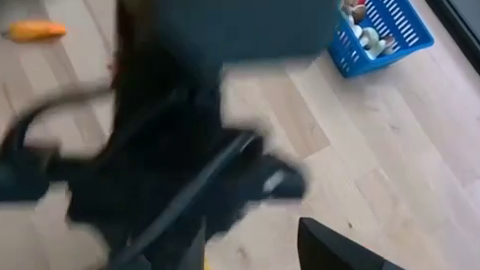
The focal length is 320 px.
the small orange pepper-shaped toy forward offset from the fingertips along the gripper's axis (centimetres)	27.2
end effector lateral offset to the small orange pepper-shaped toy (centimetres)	left by 21.7
